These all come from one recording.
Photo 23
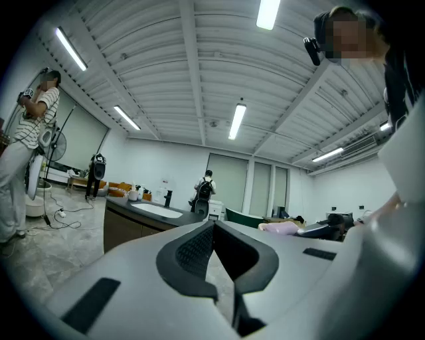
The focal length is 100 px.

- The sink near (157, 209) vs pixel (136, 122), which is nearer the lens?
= sink near (157, 209)
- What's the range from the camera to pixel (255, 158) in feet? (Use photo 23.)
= 12.8
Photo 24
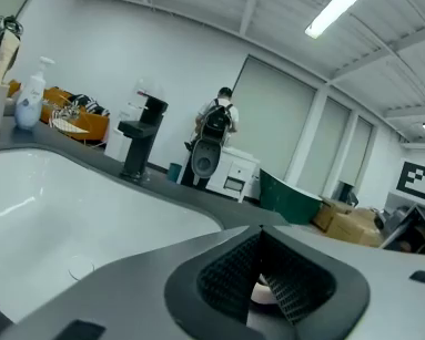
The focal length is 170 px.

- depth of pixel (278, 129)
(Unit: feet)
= 9.7
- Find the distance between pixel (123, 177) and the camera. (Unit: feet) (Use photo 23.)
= 11.7
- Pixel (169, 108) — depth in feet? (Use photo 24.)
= 9.3
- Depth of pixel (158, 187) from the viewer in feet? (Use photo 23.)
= 10.5
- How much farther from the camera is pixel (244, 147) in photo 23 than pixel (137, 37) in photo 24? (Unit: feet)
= 3.6
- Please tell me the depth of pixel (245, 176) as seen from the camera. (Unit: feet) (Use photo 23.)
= 12.6
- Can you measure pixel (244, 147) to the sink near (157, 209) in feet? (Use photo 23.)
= 11.8
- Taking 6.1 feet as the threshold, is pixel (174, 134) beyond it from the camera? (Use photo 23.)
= yes
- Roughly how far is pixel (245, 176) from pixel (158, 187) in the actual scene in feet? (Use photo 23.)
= 10.7
